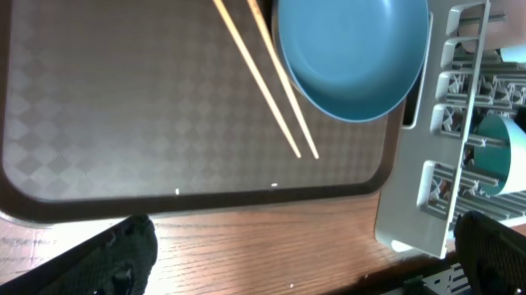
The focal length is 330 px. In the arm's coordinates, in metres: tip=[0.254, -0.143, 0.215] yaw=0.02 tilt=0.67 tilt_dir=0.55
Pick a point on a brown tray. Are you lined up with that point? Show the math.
Brown tray: pixel (128, 119)
Going straight down, the gripper lands at: (155, 125)
Offset right in the picture ~ -0.020 m
Offset up in the picture ~ 0.006 m
Picture right, in the arm's axes = (cos(yaw), sin(yaw)) = (cos(0.02), sin(0.02)) = (1.000, 0.020)
Picture up, in the arm's axes = (-sin(yaw), cos(yaw)) = (-0.020, 1.000)
Move = offset right * picture right + offset up * picture up = -0.020 * (1.000, 0.020) + 0.006 * (-0.020, 1.000) = (-0.020, 0.006) m
Goal = tip + move = (0.254, -0.143) + (-0.020, 0.006) = (0.234, -0.137) m
Length of the move = sqrt((-0.020)**2 + 0.006**2) = 0.021 m
Lined up (within 0.02 m)? 0.021 >= 0.02, so no
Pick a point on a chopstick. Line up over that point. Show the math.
Chopstick: pixel (222, 11)
Going straight down, the gripper lands at: (155, 125)
Offset right in the picture ~ 0.062 m
Offset up in the picture ~ 0.101 m
Picture right, in the arm's axes = (cos(yaw), sin(yaw)) = (cos(0.02), sin(0.02)) = (1.000, 0.020)
Picture up, in the arm's axes = (-sin(yaw), cos(yaw)) = (-0.020, 1.000)
Move = offset right * picture right + offset up * picture up = 0.062 * (1.000, 0.020) + 0.101 * (-0.020, 1.000) = (0.060, 0.102) m
Goal = tip + move = (0.254, -0.143) + (0.060, 0.102) = (0.314, -0.041) m
Length of the move = sqrt(0.060**2 + 0.102**2) = 0.118 m
Lined up before moving (within 0.02 m)? 0.118 >= 0.02, so no
